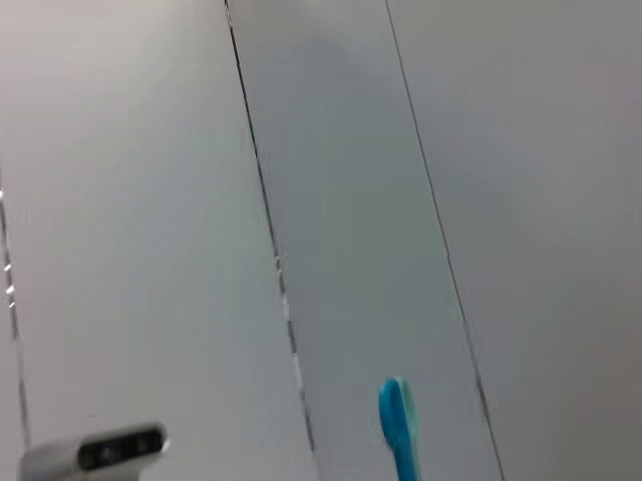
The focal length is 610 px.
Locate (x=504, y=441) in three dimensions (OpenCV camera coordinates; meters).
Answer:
(0.186, 0.211, 0.647)

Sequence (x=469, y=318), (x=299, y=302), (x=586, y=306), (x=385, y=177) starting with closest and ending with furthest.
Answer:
(x=586, y=306)
(x=469, y=318)
(x=385, y=177)
(x=299, y=302)

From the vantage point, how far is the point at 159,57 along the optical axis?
1.024 meters

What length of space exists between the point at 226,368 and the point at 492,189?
1.698 feet

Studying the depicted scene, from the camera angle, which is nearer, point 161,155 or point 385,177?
point 385,177

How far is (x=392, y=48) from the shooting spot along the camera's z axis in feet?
2.437

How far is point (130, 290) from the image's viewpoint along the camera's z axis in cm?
90.9

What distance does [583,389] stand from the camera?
566 mm

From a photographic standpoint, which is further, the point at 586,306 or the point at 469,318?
the point at 469,318

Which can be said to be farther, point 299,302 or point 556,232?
point 299,302

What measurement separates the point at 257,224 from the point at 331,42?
33.6 cm

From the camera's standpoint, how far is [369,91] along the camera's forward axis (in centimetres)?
78.6

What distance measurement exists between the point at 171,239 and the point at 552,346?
0.600 meters

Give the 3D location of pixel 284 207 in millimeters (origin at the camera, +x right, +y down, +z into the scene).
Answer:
(-72, -56, 999)

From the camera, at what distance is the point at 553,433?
1.958 ft

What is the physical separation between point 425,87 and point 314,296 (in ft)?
1.246

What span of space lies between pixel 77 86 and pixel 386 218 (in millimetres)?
534

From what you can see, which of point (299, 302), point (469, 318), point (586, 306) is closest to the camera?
point (586, 306)

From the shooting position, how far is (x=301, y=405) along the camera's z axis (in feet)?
3.246

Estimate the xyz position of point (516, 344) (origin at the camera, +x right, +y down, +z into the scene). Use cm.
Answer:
(19.3, 10.5, 62.6)

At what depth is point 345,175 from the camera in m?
0.848

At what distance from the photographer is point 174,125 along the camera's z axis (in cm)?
100.6

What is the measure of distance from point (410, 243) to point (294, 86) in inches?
13.49
